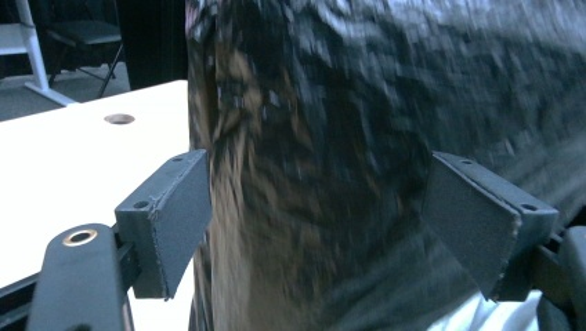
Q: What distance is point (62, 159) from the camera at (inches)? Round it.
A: 16in
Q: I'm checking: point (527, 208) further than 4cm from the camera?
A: yes
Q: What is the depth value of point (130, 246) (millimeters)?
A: 68mm
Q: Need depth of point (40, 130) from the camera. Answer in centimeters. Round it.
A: 45cm
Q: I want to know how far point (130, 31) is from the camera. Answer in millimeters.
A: 1391mm
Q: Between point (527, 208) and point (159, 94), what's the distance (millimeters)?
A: 688mm
